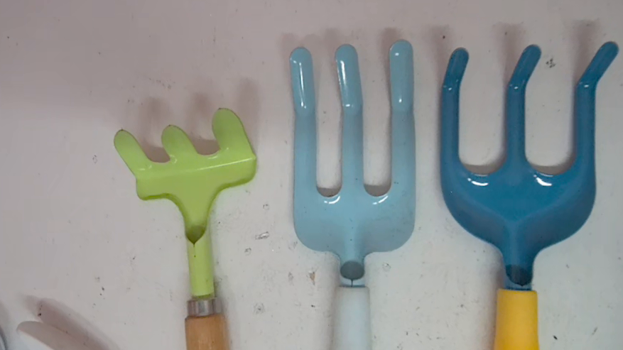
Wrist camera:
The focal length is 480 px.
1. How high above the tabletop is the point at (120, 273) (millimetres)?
Approximately 0 millimetres
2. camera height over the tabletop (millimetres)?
Approximately 265 millimetres
